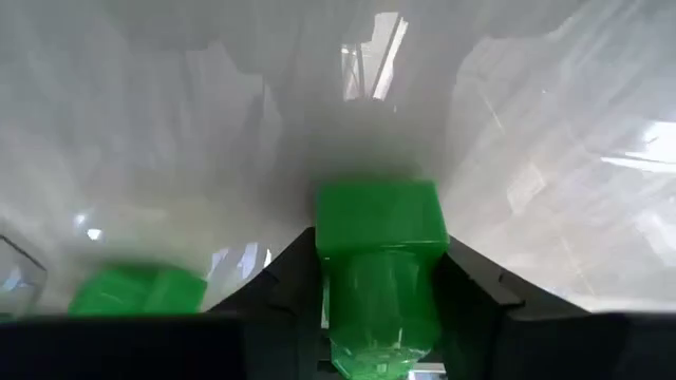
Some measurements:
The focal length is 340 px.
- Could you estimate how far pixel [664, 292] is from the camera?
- Approximately 6.7 inches
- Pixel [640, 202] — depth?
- Approximately 4.2 inches
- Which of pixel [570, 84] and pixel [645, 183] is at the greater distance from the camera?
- Pixel [645, 183]
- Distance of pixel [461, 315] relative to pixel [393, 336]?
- Approximately 0.6 inches
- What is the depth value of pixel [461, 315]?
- Approximately 3.0 inches
